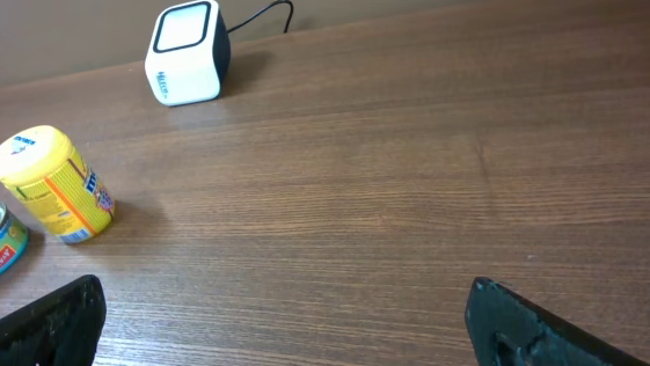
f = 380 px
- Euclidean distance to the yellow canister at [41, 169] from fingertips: 0.26 metres
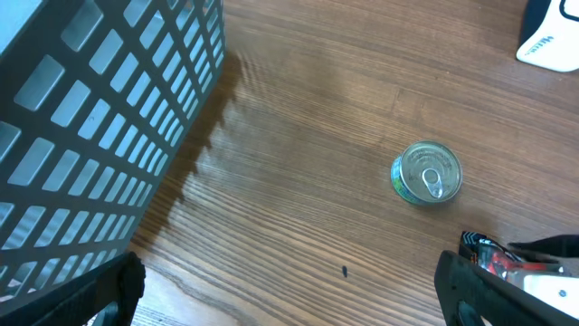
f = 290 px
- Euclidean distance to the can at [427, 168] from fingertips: 0.30 metres
